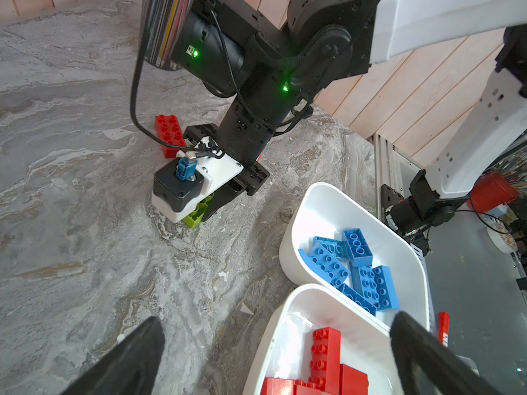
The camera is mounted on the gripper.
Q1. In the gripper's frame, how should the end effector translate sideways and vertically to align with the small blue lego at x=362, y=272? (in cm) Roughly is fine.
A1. You'd move 15 cm right and 19 cm down.

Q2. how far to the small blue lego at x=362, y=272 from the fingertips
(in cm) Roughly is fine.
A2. roughly 33 cm

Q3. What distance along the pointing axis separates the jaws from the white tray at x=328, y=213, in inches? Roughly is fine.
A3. Still 12 in.

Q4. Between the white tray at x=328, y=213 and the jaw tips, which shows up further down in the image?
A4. The jaw tips are further down in the image.

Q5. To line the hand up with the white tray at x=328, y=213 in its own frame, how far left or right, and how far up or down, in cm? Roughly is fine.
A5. Move the gripper 10 cm right and 14 cm down.

